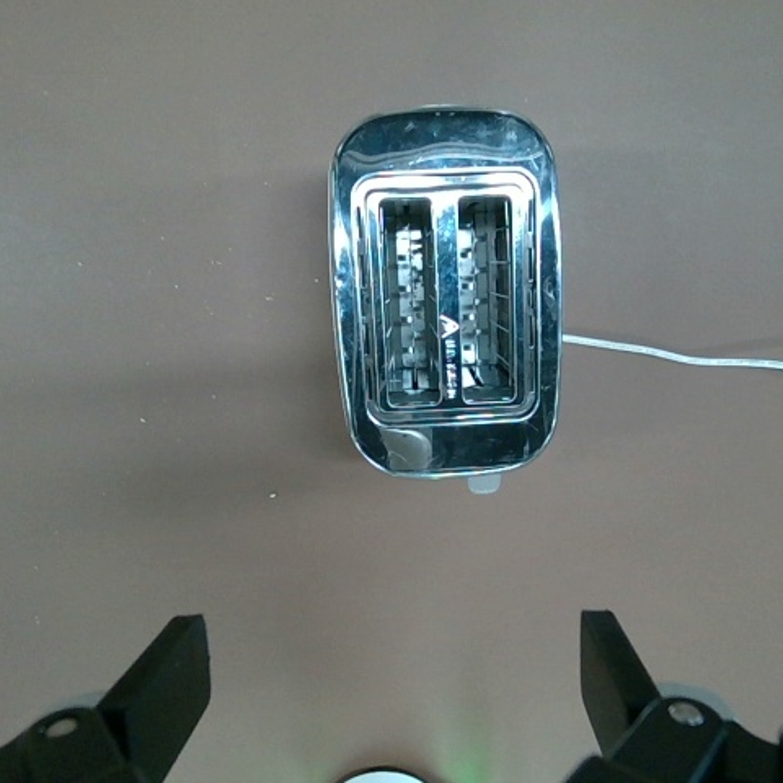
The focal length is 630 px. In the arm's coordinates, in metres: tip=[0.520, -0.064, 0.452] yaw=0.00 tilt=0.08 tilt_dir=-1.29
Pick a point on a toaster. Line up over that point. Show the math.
Toaster: pixel (446, 335)
Where the gripper would land: (407, 403)
Gap right in the picture ≈ 0.027 m
Gap up in the picture ≈ 0.048 m
Picture right, in the arm's axes = (cos(yaw), sin(yaw)) = (cos(0.00), sin(0.00)) = (1.000, 0.000)
Picture up, in the arm's axes = (-sin(yaw), cos(yaw)) = (0.000, 1.000)
Move = gap right × picture right + gap up × picture up = 0.027 × (1.000, 0.000) + 0.048 × (0.000, 1.000) = (0.027, 0.048) m
Goal = tip + move = (0.520, -0.064) + (0.027, 0.048) = (0.547, -0.016) m
Length of the move = √(0.027² + 0.048²) = 0.055 m
Lined up before the move (within 0.02 m)? 0.055 ≥ 0.02, so no
